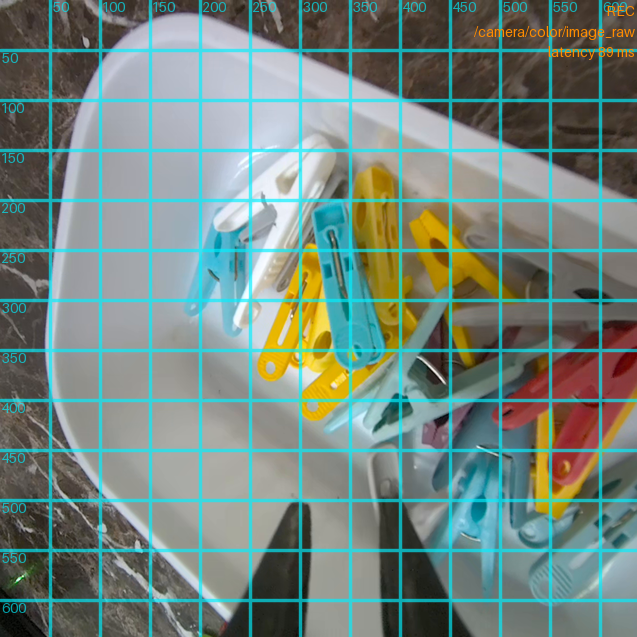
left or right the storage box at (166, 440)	left
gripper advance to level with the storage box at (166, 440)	6 cm
